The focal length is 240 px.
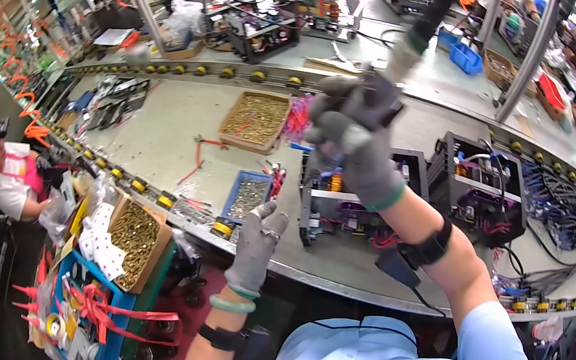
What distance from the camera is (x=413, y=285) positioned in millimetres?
270

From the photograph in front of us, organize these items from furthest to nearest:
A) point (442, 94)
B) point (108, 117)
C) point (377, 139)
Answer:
point (108, 117) → point (442, 94) → point (377, 139)

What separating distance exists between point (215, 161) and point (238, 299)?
0.516m

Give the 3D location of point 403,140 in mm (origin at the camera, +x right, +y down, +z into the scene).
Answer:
(314, -105, 592)

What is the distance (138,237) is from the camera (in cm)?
52.9

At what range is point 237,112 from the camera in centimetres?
78.4

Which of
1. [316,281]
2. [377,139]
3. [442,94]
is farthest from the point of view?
[442,94]

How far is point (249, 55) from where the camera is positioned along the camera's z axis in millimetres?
765

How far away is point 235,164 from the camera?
72.8 cm

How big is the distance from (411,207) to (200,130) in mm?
757

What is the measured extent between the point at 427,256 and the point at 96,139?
132.7cm

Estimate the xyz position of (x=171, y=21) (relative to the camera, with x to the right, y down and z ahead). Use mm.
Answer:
(-653, -876, 1003)

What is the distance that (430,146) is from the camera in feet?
1.867

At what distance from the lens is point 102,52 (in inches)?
47.27

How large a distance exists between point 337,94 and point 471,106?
0.758m

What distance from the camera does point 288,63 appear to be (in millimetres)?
803

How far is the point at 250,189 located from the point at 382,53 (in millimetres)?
733

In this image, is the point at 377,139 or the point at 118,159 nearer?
the point at 377,139

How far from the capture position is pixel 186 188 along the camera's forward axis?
27.98 inches

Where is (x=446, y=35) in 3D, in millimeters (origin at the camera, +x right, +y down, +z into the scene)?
(696, -611, 719)

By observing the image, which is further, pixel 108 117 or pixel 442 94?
pixel 108 117

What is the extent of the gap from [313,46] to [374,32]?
0.982 ft
